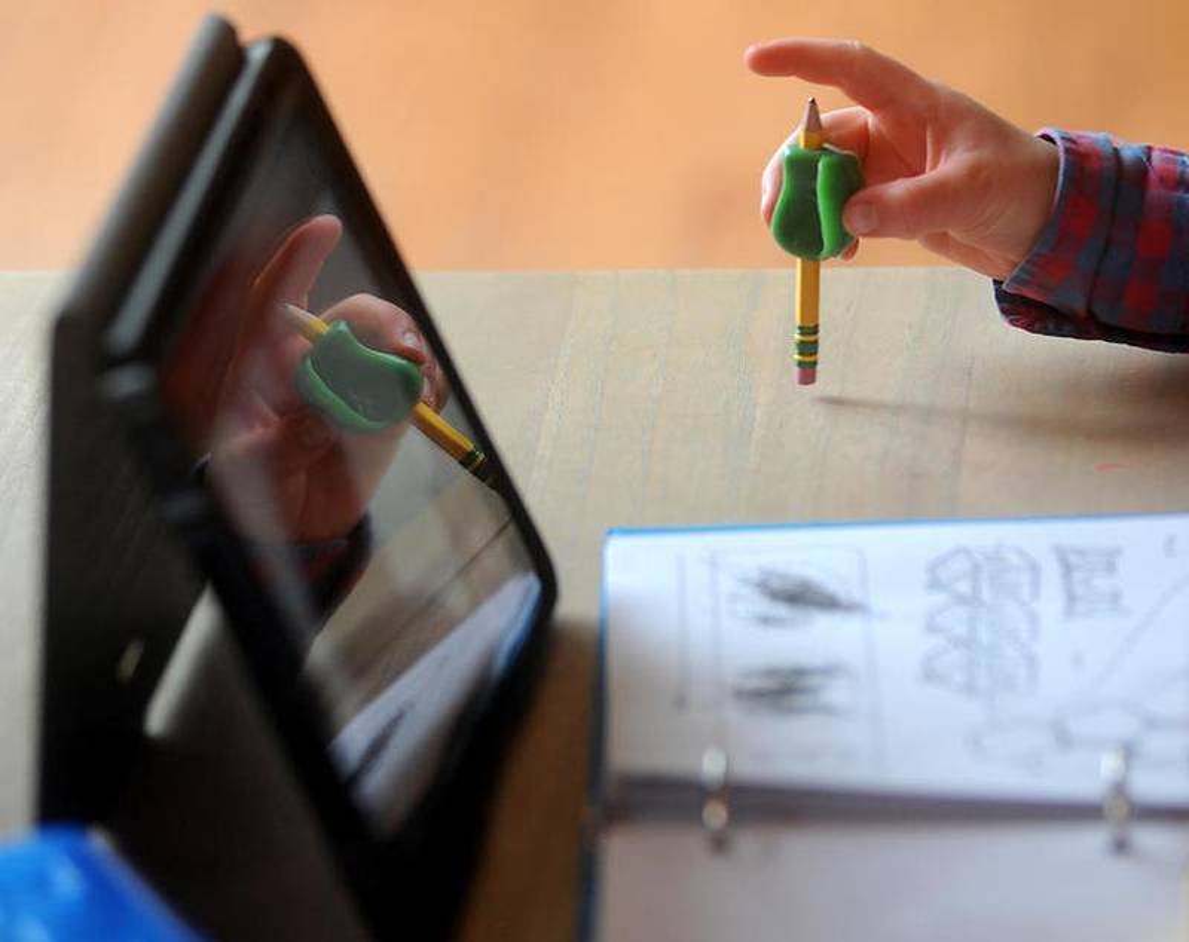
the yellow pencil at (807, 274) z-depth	0.892 meters.
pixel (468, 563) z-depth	0.811 meters.
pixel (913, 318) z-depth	0.947 meters.
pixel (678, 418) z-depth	0.914 meters.
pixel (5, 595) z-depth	0.874 meters.
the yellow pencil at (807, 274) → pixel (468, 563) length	0.171 meters.
